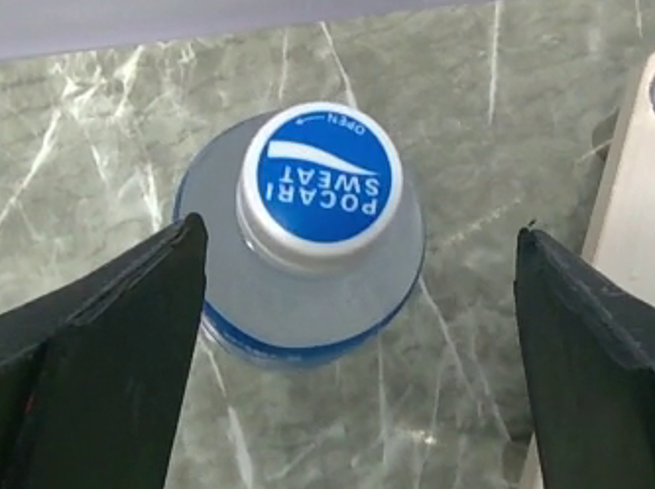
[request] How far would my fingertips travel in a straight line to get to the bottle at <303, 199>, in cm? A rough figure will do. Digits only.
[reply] 2
